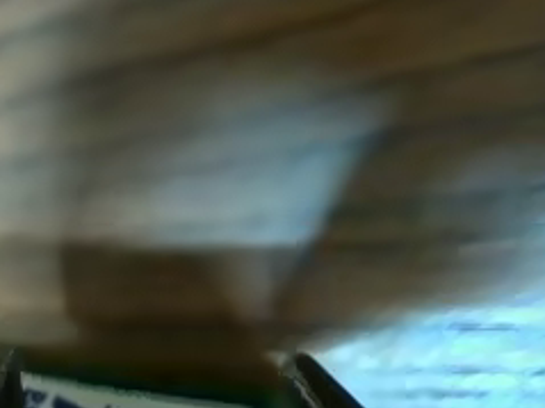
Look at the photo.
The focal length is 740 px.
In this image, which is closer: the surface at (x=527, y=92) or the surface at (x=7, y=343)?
The surface at (x=527, y=92)
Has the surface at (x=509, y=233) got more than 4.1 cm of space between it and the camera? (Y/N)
Y
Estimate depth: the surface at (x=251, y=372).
Approx. 11.2 cm
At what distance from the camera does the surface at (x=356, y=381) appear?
Approx. 10.9 cm
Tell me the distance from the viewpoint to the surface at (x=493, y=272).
Approx. 9.6 cm
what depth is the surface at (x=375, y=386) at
Approx. 10.9 cm
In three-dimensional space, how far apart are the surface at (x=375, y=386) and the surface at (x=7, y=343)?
Approx. 5.7 cm
